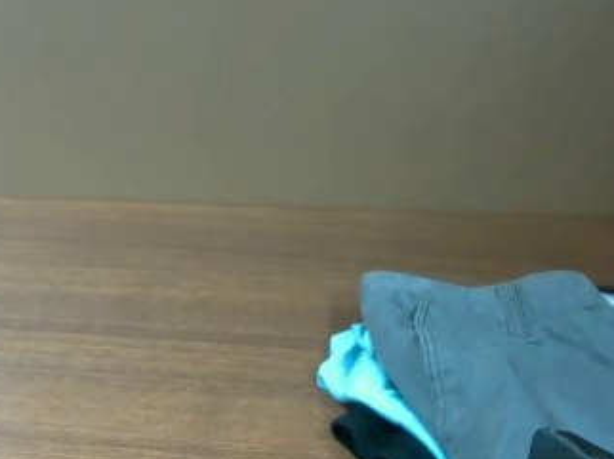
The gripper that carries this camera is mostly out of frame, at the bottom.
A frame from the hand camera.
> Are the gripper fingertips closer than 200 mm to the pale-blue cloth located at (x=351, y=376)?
No.
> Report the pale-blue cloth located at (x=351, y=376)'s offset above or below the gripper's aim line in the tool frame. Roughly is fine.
Down 159 mm.
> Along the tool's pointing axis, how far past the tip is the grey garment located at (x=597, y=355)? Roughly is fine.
226 mm.
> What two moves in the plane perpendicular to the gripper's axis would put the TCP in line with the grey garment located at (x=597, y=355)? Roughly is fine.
Right 206 mm, down 145 mm.
